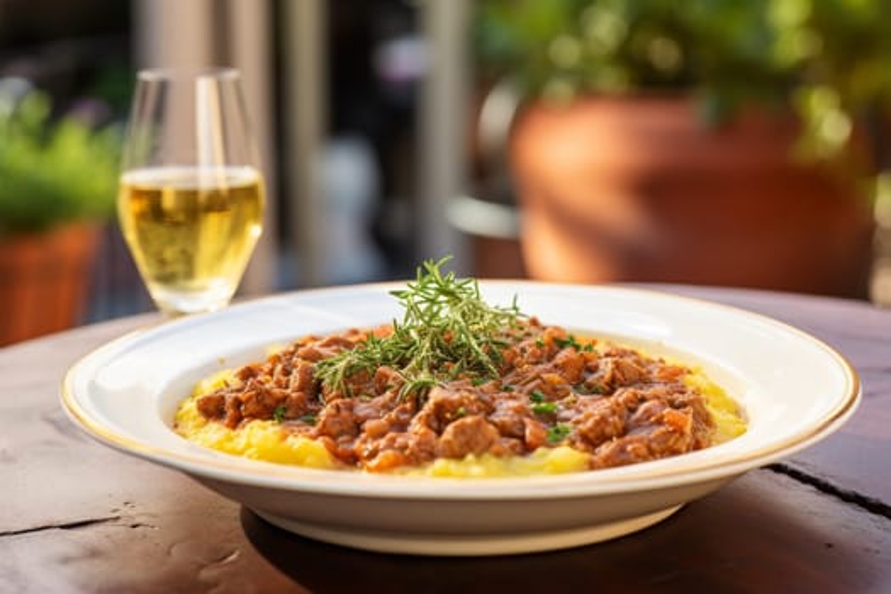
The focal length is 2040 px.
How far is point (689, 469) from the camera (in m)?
0.687
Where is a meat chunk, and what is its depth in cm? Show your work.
Pixel: (467, 438)
Endpoints: (437, 447), (496, 430)
Size in pixels = √((496 − 437)² + (447 − 430)²) = 61 px
True size ≈ 2.2 cm
Depth = focal length × true size ÷ size in pixels = 2040 × 2.2 ÷ 61 = 73.6 cm
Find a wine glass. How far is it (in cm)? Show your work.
Pixel: (190, 187)
Endpoints: (187, 72), (192, 313)
Size in pixels = √((192 − 187)² + (313 − 72)²) = 241 px
True size ≈ 11.8 cm
Depth = focal length × true size ÷ size in pixels = 2040 × 11.8 ÷ 241 = 99.9 cm
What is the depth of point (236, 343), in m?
0.913
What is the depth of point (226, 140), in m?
1.003
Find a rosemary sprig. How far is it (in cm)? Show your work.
Pixel: (431, 336)
Endpoints: (318, 377), (515, 304)
Size in pixels = √((515 − 318)² + (377 − 304)²) = 210 px
True size ≈ 8.5 cm
Depth = focal length × true size ÷ size in pixels = 2040 × 8.5 ÷ 210 = 82.6 cm
